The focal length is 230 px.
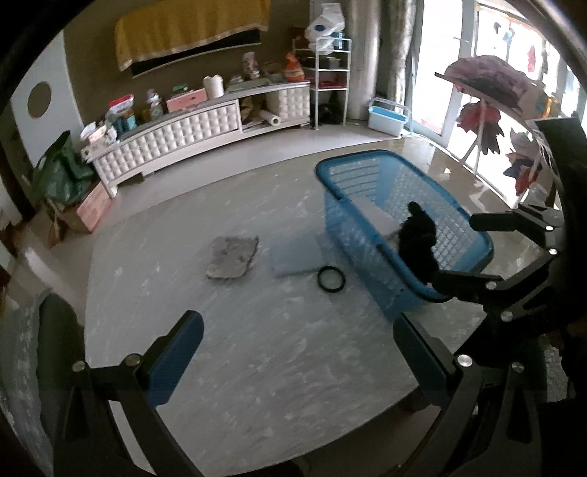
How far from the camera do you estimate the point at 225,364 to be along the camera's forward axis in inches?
10.66

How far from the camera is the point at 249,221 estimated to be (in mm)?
439

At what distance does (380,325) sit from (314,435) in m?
0.183

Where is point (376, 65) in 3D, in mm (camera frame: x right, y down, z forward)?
(705, -1559, 1395)

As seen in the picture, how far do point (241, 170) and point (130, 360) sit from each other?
1385 millimetres

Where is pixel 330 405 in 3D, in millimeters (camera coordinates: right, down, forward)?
(45, 206, 234)

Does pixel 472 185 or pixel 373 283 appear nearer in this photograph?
pixel 373 283

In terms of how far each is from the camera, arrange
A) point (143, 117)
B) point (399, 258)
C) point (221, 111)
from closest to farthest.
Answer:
1. point (399, 258)
2. point (143, 117)
3. point (221, 111)

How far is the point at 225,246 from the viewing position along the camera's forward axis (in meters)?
0.398

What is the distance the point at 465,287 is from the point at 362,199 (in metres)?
0.309

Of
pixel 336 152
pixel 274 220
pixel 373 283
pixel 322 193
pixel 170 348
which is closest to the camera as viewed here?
pixel 170 348

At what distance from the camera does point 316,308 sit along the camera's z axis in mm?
323

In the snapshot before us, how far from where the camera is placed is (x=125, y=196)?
123.0 centimetres

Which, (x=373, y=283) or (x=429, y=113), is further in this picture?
(x=429, y=113)

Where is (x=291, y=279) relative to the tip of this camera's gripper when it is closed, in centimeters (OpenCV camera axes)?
(-0.7, 1.9, 22.6)

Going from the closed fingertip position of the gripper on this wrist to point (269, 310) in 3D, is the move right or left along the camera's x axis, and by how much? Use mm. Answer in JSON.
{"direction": "left", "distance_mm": 38}

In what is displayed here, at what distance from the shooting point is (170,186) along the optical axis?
4.093ft

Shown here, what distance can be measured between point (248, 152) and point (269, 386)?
4.933 feet

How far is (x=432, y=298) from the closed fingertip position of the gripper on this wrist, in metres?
0.148

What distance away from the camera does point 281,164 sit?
22.36 inches

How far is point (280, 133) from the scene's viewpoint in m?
1.639

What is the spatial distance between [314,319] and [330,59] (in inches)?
70.22

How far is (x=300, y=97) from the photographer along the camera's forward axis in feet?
4.890

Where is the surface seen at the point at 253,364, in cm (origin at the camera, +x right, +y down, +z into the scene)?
(-5.8, 16.2, 27.2)

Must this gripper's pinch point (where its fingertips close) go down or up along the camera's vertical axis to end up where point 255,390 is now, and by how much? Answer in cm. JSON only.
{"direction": "down", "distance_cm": 15.7}

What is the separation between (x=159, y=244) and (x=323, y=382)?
39.9cm

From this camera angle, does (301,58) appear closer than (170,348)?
No
